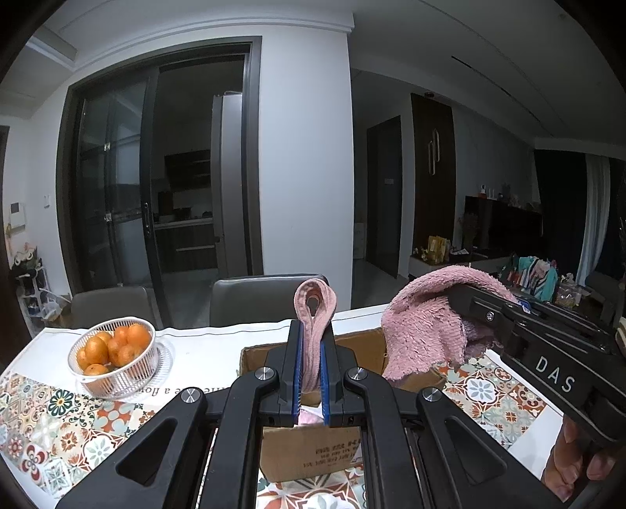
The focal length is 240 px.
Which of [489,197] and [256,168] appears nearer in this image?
[256,168]

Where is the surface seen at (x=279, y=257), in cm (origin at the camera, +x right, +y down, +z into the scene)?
(-18.2, -5.4, 144.5)

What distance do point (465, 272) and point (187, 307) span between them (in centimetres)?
243.3

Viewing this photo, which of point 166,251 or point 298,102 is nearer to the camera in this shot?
point 298,102

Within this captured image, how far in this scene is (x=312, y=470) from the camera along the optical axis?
0.223 m

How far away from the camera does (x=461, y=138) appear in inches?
89.48

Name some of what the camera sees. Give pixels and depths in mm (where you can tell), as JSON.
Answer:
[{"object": "open cardboard box", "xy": [313, 449], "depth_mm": 203}, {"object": "smooth pink cloth", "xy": [315, 309]}, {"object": "table", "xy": [58, 423]}]

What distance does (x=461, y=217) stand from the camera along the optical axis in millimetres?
2543

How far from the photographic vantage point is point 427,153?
7.296 ft

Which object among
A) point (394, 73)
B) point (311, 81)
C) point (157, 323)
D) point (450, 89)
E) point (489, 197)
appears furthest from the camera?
point (489, 197)

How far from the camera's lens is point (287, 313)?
69.1 cm

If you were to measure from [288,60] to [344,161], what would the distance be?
77.3cm

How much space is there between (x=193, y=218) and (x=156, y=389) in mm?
3121

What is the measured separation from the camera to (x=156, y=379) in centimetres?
39.6

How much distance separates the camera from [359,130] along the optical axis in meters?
3.221

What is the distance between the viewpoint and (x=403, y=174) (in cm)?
252.1

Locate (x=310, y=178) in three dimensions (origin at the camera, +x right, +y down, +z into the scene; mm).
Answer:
(4, -513, 1347)

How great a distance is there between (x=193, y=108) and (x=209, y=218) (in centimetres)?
152.5
